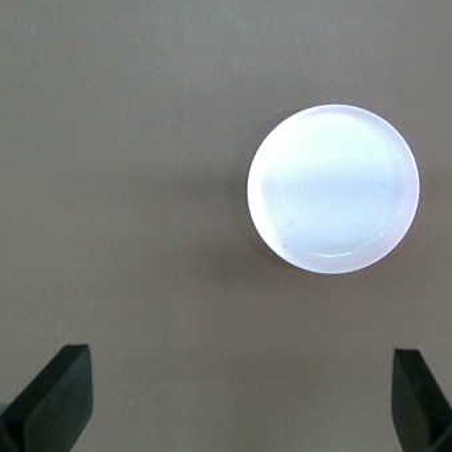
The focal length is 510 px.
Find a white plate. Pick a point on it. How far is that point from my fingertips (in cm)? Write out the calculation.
Where the fingertips would meet: pixel (246, 361), depth ≈ 16.4 cm
White plate: pixel (334, 186), depth ≈ 56.9 cm
Forward = object depth − fingertip depth = 56.9 − 16.4 = 40.5 cm
Right of the fingertips ≈ 7.1 cm
Down from the fingertips ≈ -4.7 cm
Distance = √(forward² + right² + down²) = √(40.5² + 7.1² + (-4.7)²) = 41.4 cm
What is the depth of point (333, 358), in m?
0.602
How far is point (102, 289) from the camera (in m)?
0.584
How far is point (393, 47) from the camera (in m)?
0.547
